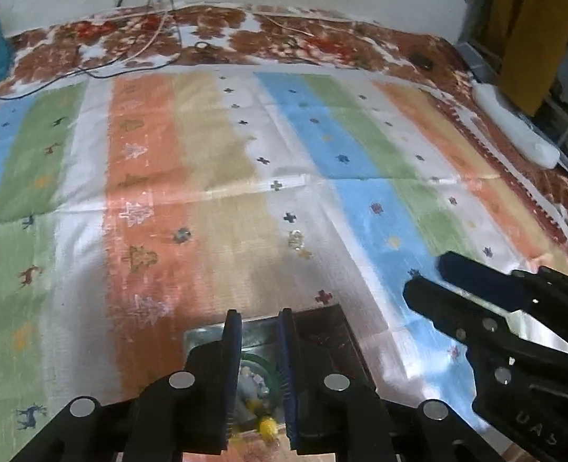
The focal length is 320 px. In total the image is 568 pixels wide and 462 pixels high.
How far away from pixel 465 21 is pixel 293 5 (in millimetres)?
811

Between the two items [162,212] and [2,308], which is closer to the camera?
[2,308]

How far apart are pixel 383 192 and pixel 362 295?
7.99 inches

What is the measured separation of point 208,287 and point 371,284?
191mm

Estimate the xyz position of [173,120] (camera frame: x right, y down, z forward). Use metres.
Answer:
(-0.187, -0.192, 0.509)

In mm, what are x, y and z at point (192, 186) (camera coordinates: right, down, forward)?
(-122, -61, 422)

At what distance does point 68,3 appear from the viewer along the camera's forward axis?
25.06 inches

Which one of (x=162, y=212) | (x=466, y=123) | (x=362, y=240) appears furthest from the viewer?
(x=466, y=123)

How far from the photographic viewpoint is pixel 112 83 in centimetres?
55.4

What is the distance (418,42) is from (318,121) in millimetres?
785

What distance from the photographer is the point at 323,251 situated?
0.399 meters

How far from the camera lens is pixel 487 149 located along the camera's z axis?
75.5 centimetres

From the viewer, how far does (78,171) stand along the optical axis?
394 millimetres

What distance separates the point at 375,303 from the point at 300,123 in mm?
365

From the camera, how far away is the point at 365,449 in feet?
0.175

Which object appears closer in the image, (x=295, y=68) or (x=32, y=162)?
(x=32, y=162)

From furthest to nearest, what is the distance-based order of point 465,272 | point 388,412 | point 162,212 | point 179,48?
point 179,48 → point 162,212 → point 465,272 → point 388,412

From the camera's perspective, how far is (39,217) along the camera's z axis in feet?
1.065

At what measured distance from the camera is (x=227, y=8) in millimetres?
821

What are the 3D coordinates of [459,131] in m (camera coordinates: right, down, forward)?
(0.485, -0.273, 0.768)

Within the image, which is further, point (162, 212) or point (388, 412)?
point (162, 212)

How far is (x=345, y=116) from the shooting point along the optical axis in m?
0.639

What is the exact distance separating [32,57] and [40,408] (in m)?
0.850
